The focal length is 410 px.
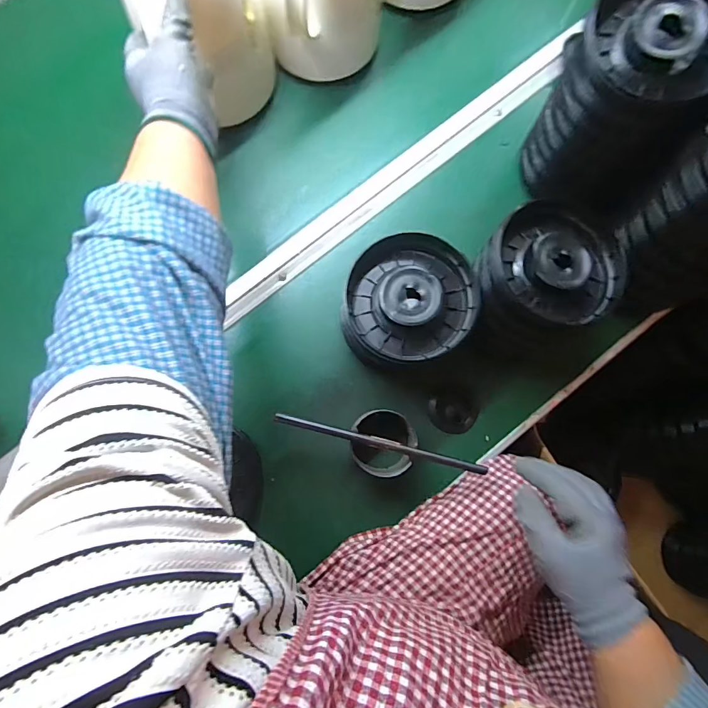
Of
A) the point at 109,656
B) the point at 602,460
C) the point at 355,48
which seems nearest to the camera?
the point at 109,656

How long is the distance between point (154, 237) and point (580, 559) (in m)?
0.40

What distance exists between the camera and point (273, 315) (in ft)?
1.70

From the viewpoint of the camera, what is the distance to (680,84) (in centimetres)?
42.4

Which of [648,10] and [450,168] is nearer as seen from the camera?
[648,10]

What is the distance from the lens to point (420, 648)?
25.5 cm

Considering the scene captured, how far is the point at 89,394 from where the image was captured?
214 mm

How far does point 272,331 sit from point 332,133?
0.939 ft

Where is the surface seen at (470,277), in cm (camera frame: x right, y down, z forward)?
(12.6, -8.1, 45.8)

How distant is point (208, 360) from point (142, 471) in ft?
0.35

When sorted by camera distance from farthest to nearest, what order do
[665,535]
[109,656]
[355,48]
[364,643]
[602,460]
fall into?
[665,535] > [602,460] > [355,48] > [364,643] > [109,656]

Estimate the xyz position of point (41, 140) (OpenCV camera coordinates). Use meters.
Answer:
(-0.468, -0.314, 0.636)

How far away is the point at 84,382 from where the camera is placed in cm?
22.0

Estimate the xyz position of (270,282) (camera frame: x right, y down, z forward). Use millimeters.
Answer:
(-106, -88, 528)

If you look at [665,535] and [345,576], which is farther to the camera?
[665,535]

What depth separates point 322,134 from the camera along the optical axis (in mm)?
580

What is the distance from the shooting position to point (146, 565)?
0.16 metres

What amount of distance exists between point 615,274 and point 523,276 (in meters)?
0.10

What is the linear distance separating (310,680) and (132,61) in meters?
0.48

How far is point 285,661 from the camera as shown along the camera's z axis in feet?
0.60

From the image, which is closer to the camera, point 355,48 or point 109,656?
point 109,656

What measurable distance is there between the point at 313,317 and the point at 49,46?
53.0 centimetres

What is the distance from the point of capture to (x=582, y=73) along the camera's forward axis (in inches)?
17.19
